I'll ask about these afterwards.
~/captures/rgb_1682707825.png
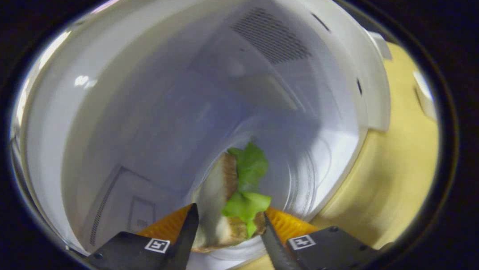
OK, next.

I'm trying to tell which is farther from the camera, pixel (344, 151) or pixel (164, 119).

Pixel (164, 119)

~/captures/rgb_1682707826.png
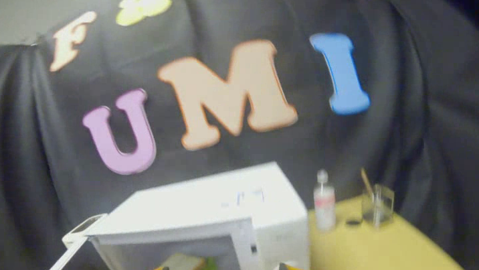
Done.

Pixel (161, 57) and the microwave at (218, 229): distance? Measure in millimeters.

613mm

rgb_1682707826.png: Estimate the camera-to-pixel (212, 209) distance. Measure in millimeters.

353mm

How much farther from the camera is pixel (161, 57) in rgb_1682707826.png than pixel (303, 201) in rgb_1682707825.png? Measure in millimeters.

515mm

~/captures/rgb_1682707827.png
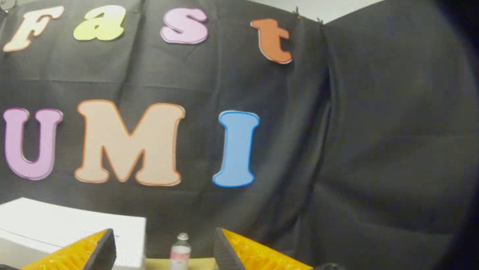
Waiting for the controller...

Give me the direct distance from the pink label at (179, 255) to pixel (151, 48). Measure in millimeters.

854mm

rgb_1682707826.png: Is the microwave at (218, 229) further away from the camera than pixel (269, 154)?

No

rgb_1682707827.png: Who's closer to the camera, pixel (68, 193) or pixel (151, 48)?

Pixel (68, 193)

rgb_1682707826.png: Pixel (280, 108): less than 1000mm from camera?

Yes

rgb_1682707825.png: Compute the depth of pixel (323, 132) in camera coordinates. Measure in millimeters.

160mm

